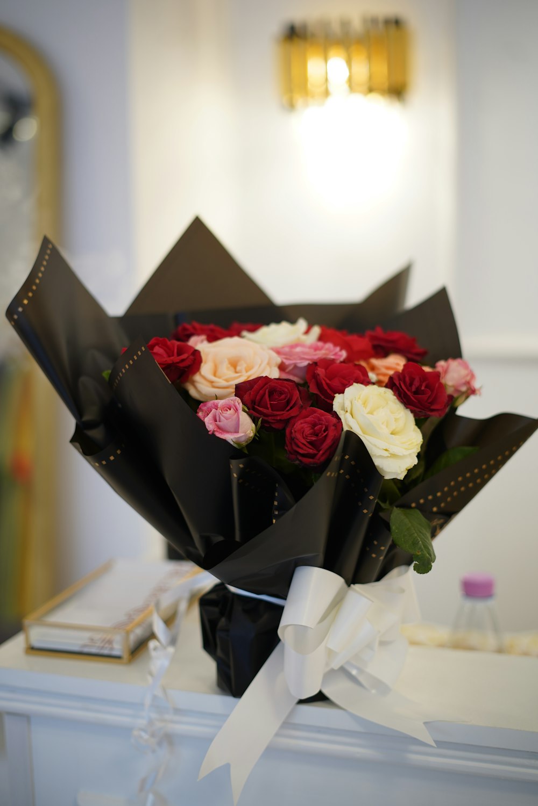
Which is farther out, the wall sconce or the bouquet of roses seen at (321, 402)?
the wall sconce
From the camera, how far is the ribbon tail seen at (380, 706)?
roughly 91.2 cm
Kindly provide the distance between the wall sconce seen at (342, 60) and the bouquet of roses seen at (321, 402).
roughly 148.6 cm
